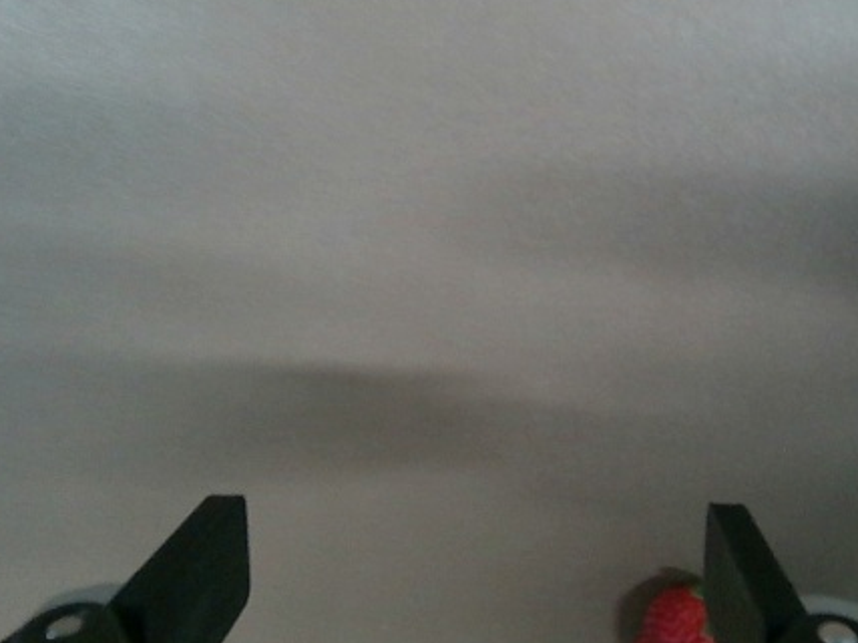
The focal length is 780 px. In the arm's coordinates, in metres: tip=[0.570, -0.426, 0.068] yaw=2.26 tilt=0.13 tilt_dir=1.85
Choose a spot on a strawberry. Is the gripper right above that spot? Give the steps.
Strawberry: at (676, 637)
Spot straight below the gripper: (464, 422)
Offset right in the picture ≈ 0.061 m
Offset up in the picture ≈ -0.066 m
Picture right, in the arm's axes = (cos(yaw), sin(yaw)) = (cos(2.26), sin(2.26)) = (-0.636, 0.772)
Picture up, in the arm's axes = (-sin(yaw), cos(yaw)) = (-0.772, -0.636)
Move = offset right · picture right + offset up · picture up = 0.061 · (-0.636, 0.772) + (-0.066) · (-0.772, -0.636) = (0.012, 0.089) m
Goal = tip + move = (0.570, -0.426) + (0.012, 0.089) = (0.582, -0.337) m
Distance to move = √(0.012² + 0.089²) = 0.090 m
Lined up (within 0.02 m)? 0.090 ≥ 0.02, so no
